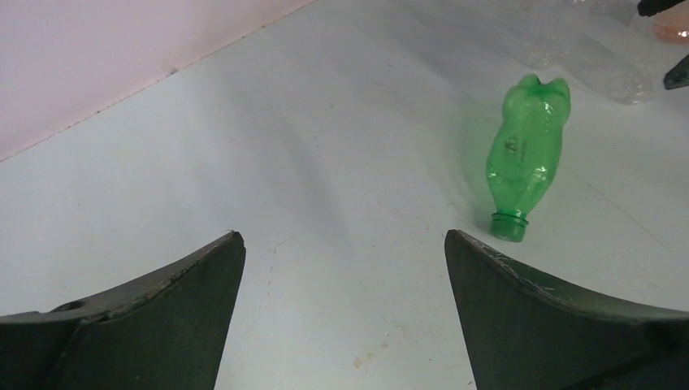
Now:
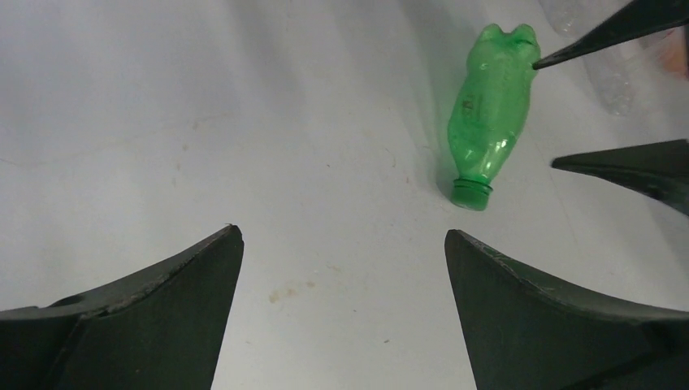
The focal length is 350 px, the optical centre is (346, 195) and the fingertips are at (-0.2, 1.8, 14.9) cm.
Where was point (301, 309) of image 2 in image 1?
[383, 369]
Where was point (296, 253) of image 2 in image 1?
[366, 320]
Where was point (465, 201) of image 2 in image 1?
[503, 232]
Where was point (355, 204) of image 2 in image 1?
[404, 268]
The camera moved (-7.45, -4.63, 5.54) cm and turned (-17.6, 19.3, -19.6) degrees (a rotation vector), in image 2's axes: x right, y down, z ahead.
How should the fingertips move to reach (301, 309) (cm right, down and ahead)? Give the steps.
Match in image 1: (383, 369)
Lens distortion: small
Without the rotation = (383, 369) rotated by (17.6, -19.3, 19.6) degrees = (227, 237)
Parallax in x = 227 − 301 = -74 px
Pixels from centre = 227 − 346 = -119 px
Depth = (focal length × move right − pixels from centre × move ahead) ÷ parallax = (350 × (-7.45) − (-119) × 5.54) ÷ (-74) = (-2607.5 − (-659.26)) ÷ (-74) = -1948.24 ÷ (-74) = 26.3 cm
Right of the camera = (x − centre x) × depth ÷ focal length = (301 − 346) × 26.3 ÷ 350 = -3.4 cm
Down from the camera = (y − centre y) × depth ÷ focal length = (309 − 195) × 26.3 ÷ 350 = 8.6 cm
From the fingertips = (right, down, depth) − fingertips = (-3.4, 8.6, 26.3) − (-0.2, 1.8, 14.9) = (-3.2, 6.8, 11.4) cm
Is that point where the fingertips would close? no
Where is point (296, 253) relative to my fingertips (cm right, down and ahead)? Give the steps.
Match in image 1: (366, 320)
Lens distortion: small
Without the rotation = (366, 320) rotated by (17.6, -19.3, 19.6) degrees = (224, 191)
Parallax in x = 224 − 296 = -72 px
Pixels from centre = 224 − 346 = -122 px
Depth = (focal length × move right − pixels from centre × move ahead) ÷ parallax = (350 × (-7.45) − (-122) × 5.54) ÷ (-72) = (-2607.5 − (-675.88)) ÷ (-72) = -1931.62 ÷ (-72) = 26.8 cm
Right of the camera = (x − centre x) × depth ÷ focal length = (296 − 346) × 26.8 ÷ 350 = -3.8 cm
Down from the camera = (y − centre y) × depth ÷ focal length = (253 − 195) × 26.8 ÷ 350 = 4.4 cm
From the fingertips = (right, down, depth) − fingertips = (-3.8, 4.4, 26.8) − (-0.2, 1.8, 14.9) = (-3.6, 2.6, 11.9) cm
Is that point where the fingertips would close? no
